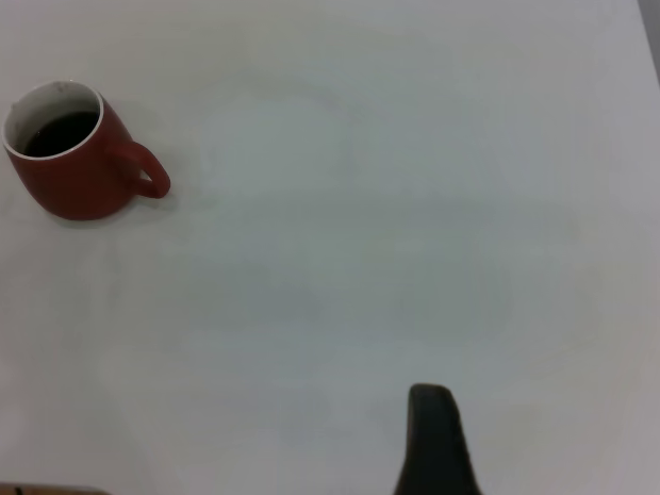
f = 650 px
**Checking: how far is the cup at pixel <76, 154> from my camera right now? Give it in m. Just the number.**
0.497

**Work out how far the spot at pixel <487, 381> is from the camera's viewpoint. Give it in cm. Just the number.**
49.7

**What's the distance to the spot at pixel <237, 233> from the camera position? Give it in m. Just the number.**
0.561

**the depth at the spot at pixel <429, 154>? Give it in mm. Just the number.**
601

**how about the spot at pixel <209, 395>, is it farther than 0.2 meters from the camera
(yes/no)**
yes

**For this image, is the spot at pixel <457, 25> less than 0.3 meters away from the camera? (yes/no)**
no

